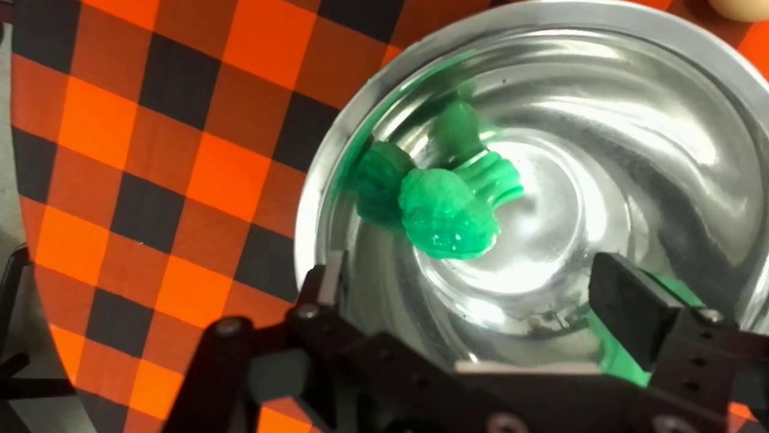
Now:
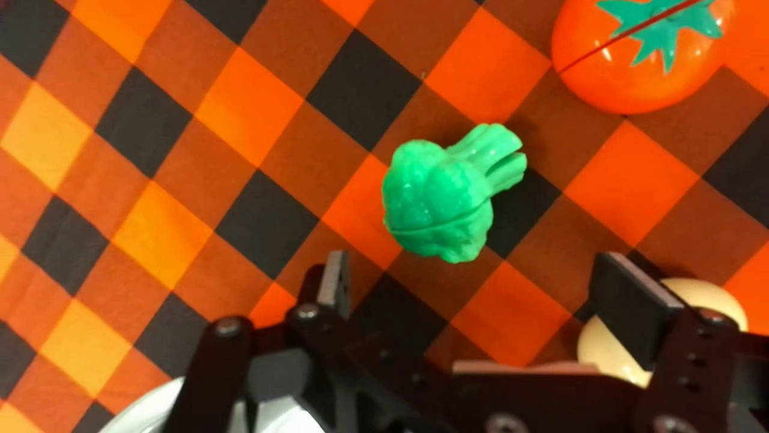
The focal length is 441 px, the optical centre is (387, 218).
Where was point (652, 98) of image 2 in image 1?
out of view
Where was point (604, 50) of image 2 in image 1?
out of view
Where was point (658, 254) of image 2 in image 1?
out of view
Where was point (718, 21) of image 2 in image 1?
out of view
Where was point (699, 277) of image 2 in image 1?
out of view
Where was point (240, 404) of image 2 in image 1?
on the gripper
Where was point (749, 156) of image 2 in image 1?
out of view
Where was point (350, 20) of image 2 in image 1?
out of view
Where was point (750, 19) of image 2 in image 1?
out of view
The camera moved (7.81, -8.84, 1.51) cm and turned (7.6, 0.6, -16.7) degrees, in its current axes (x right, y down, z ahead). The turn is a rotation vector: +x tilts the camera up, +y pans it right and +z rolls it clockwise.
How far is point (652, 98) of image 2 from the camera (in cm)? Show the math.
In image 1: out of view, so can't triangulate
Depth ≈ 15.4 cm
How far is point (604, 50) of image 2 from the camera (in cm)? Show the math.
In image 1: out of view, so can't triangulate
Depth ≈ 15.1 cm
